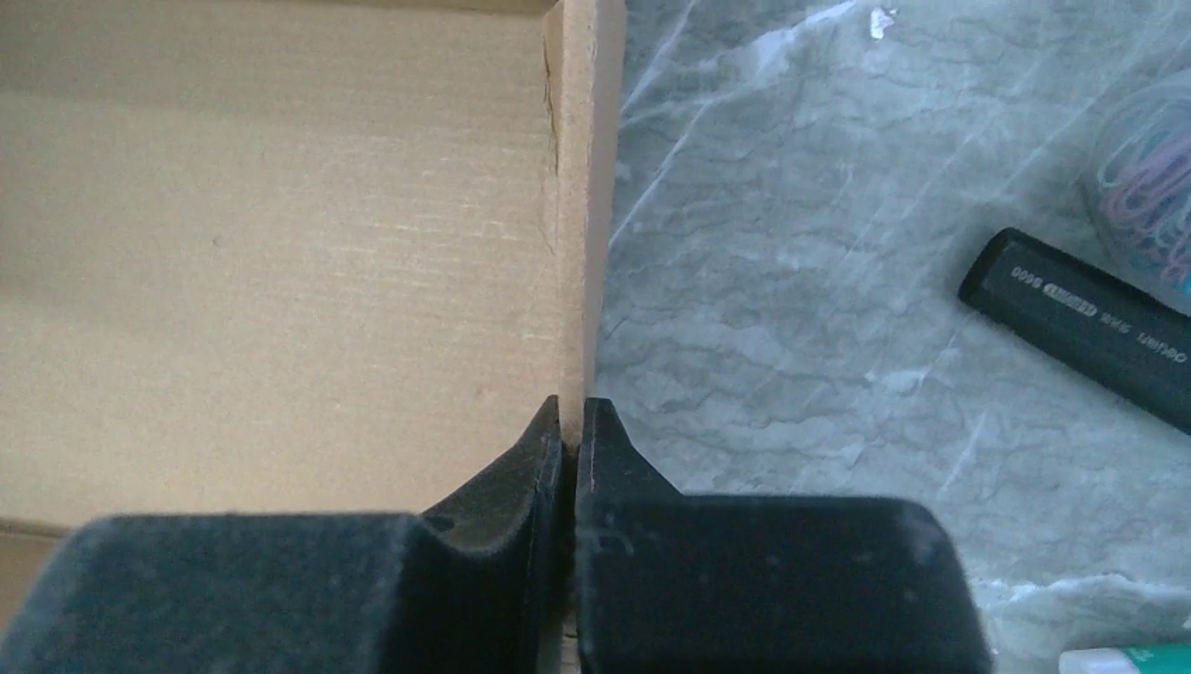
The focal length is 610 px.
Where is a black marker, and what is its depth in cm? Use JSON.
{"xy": [1077, 312], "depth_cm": 16.1}
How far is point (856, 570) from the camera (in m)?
0.031
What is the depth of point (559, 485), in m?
0.092
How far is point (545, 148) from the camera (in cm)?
17.4
